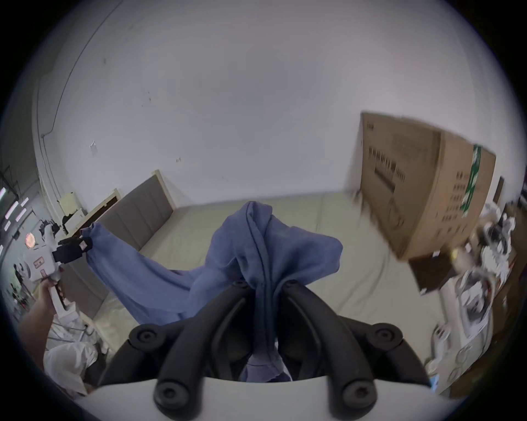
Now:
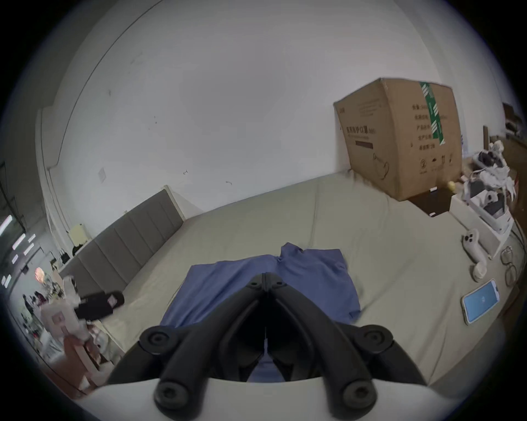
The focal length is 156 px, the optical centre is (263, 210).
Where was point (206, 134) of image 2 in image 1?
[206, 121]
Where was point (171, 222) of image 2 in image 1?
[159, 211]
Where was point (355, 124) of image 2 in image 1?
[381, 151]
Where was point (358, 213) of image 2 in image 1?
[356, 265]
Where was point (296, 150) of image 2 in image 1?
[307, 159]
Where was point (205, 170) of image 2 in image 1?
[201, 161]
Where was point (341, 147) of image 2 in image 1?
[356, 164]
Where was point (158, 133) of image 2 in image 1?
[152, 111]
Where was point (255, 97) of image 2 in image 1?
[270, 87]
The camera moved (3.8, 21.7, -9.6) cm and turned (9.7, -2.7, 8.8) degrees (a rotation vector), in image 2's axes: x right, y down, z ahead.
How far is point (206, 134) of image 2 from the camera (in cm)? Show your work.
In image 1: (206, 121)
Lens distortion: too large to triangulate
Depth ≈ 104.0 cm
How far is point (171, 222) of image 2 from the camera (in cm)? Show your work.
In image 1: (159, 211)
Lens distortion: too large to triangulate
Depth ≈ 119.7 cm
